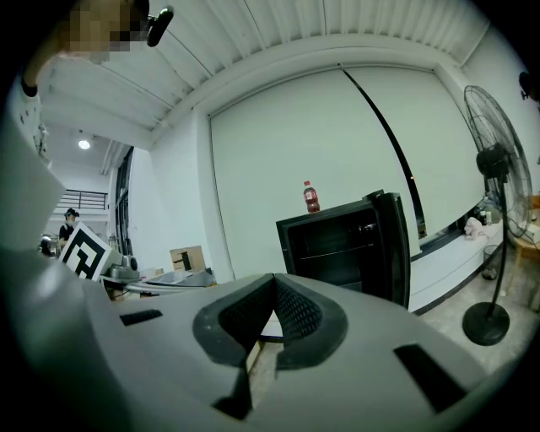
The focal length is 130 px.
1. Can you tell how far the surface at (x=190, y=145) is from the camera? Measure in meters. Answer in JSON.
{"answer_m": 1.190}
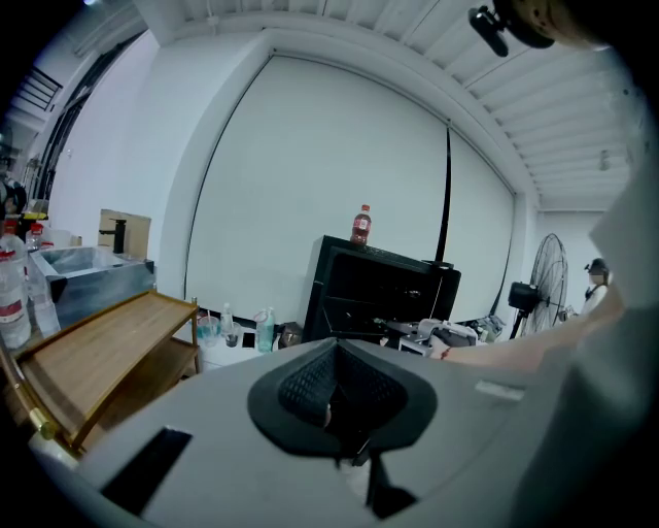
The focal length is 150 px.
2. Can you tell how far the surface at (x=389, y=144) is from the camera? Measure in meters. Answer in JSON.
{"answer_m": 0.936}
